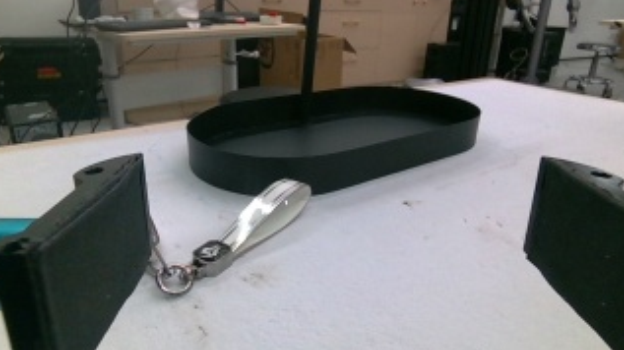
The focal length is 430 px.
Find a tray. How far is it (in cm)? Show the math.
Location: (331, 138)
Edges: (189, 159), (476, 123)
Apparent size = sqrt((476 - 189)^2 + (159 - 123)^2) = 289 px
Physical size ≈ 25.1 cm
Depth = focal length * physical size / apparent size = 430 * 25.1 / 289 = 37.3 cm
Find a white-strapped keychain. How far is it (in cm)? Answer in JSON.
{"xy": [276, 207], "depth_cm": 25.1}
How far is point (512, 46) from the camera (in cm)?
352.3
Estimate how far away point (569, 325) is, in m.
0.187
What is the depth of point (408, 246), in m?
0.243
